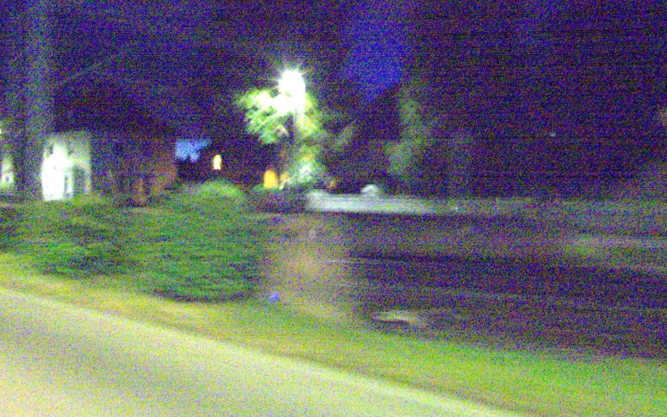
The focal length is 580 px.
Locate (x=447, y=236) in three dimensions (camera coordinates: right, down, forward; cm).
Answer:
(280, 67, 1482)

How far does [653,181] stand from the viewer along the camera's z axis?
3247 cm

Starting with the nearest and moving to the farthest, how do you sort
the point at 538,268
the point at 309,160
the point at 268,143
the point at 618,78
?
the point at 538,268
the point at 618,78
the point at 268,143
the point at 309,160

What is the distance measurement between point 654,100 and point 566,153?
4761 millimetres

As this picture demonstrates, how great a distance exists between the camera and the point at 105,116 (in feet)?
145

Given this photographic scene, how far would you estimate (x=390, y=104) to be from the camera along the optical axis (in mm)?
44785

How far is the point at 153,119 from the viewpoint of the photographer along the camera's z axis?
47779mm

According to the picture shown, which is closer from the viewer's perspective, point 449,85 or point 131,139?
point 449,85

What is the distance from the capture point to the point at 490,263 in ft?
43.9

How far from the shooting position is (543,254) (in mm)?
13514

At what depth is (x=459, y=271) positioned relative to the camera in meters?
12.9

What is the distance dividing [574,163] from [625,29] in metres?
4.82

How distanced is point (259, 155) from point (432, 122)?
9.39m

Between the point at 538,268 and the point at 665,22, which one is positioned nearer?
the point at 538,268

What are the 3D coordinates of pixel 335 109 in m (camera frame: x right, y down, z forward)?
(0.06, -4.76, 28.27)

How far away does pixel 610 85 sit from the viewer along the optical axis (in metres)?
19.4

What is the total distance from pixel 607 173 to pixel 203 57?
18.4 metres

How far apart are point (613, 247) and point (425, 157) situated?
369 inches

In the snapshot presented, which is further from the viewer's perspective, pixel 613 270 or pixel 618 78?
pixel 618 78

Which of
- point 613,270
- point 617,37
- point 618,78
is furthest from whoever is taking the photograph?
point 617,37

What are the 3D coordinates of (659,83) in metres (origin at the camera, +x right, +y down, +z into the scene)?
(10.18, -3.85, 18.99)

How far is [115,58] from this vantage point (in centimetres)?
1265

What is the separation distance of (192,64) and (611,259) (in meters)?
20.0
